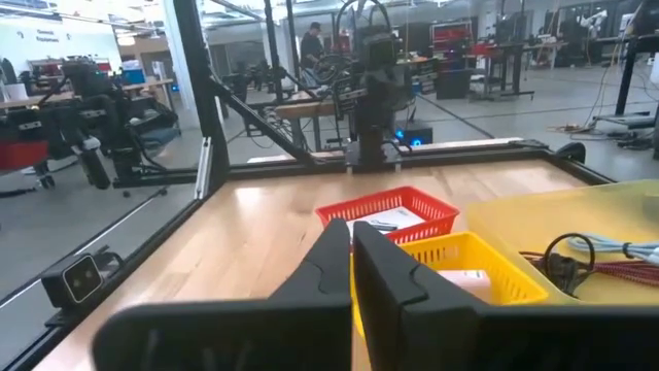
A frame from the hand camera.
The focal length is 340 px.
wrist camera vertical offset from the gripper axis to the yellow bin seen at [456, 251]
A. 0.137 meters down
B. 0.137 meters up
A
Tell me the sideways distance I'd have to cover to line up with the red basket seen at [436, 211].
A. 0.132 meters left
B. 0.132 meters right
B
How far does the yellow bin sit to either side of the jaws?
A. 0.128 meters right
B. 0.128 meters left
A
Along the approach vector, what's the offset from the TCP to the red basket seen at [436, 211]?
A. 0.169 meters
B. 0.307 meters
B
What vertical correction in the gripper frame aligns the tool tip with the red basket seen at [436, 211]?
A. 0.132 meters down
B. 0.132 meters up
A
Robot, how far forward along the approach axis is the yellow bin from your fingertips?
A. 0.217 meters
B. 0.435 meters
A
